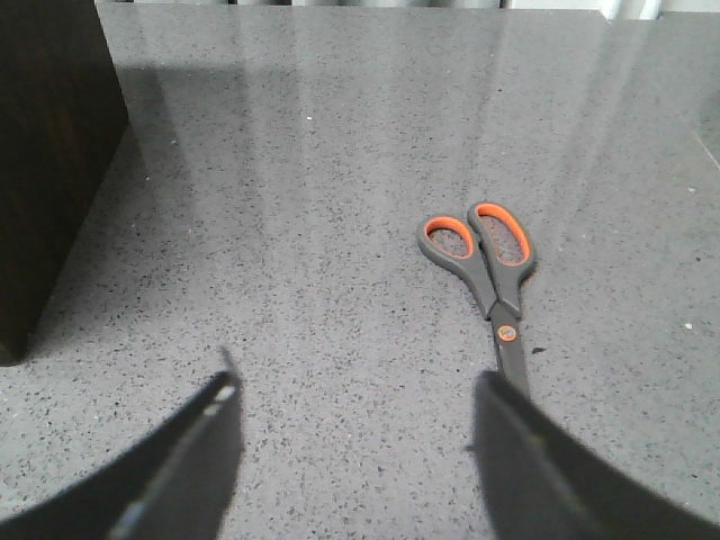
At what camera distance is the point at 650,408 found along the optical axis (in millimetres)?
307

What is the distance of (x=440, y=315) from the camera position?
349 mm

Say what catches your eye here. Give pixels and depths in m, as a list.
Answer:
- scissors (486,271): 0.361 m
- grey speckled counter (315,225): 0.403 m

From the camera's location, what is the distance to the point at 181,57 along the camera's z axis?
1.878 feet

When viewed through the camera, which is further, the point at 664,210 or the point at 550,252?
the point at 664,210

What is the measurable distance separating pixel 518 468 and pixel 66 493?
0.247 feet

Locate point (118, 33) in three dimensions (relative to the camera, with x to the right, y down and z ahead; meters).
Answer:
(-0.267, -0.244, 0.604)

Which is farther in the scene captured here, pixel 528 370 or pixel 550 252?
pixel 550 252

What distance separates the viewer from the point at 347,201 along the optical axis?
1.386ft

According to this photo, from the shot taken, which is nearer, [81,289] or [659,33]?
[81,289]

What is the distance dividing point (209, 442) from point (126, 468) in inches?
1.24

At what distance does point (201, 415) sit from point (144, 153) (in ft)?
1.314

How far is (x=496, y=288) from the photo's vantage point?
1.163 ft

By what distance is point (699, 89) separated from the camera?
1.830 feet

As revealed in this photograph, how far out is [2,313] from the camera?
29.7 centimetres

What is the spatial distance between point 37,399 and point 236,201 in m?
0.186

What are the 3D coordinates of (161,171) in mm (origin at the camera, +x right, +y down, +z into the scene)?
(-161, -69, 440)

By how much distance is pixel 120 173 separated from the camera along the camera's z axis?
43.6cm
